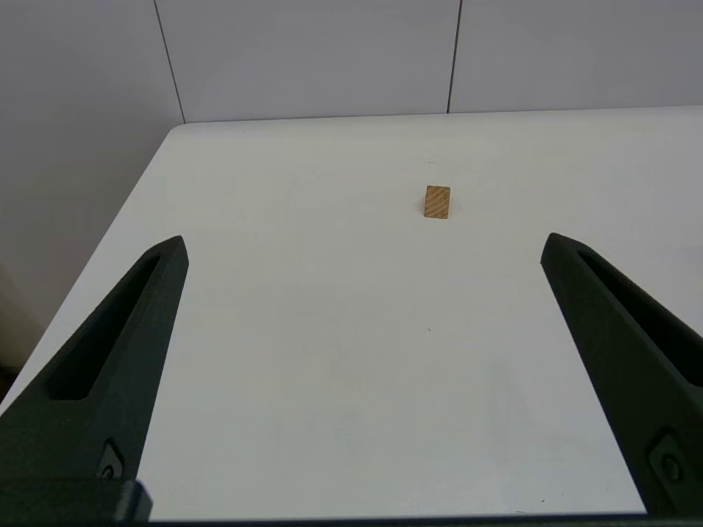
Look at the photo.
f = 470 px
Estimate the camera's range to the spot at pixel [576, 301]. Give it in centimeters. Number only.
11.2
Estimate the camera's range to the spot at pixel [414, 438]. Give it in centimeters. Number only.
31.3
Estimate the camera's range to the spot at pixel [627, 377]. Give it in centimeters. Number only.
9.1
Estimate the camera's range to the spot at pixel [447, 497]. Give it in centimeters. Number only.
28.3
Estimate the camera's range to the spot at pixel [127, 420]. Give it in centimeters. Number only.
7.9
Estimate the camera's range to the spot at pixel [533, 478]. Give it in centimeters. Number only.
29.2
